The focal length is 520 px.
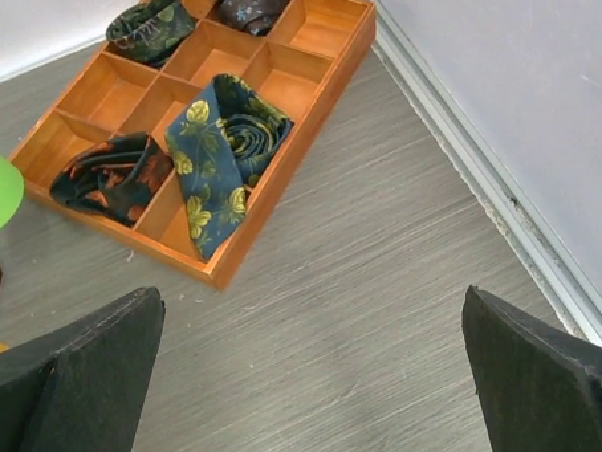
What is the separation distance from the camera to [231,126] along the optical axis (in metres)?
0.519

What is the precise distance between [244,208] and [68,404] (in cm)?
36.5

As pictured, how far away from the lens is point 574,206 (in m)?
0.460

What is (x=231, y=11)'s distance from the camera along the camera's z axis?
0.544m

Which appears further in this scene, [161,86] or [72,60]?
[72,60]

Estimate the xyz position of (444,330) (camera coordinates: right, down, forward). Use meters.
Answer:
(0.124, 0.090, 0.442)

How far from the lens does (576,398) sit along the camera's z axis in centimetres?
8.2

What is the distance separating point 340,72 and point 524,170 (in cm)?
21.2

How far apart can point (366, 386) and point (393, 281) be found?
9.6cm

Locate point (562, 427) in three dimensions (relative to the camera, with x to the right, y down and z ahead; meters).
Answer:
(0.045, 0.035, 0.087)

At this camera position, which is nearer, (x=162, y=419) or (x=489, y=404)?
(x=489, y=404)

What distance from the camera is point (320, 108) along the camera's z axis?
1.734ft

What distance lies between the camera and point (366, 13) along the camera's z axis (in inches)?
21.85

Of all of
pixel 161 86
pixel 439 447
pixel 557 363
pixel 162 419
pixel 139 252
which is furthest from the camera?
pixel 161 86

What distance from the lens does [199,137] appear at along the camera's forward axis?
47.6 cm

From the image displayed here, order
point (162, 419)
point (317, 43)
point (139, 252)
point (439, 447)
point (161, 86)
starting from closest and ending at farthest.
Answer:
1. point (439, 447)
2. point (162, 419)
3. point (139, 252)
4. point (161, 86)
5. point (317, 43)

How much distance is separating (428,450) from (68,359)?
0.371 meters

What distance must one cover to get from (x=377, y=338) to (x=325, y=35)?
358 mm

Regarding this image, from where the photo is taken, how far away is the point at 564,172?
455 mm

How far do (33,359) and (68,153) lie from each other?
1.773 feet

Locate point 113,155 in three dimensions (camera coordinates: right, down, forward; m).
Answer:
(-0.170, -0.063, 0.478)

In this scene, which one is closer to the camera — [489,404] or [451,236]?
[489,404]

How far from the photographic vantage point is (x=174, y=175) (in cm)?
49.5
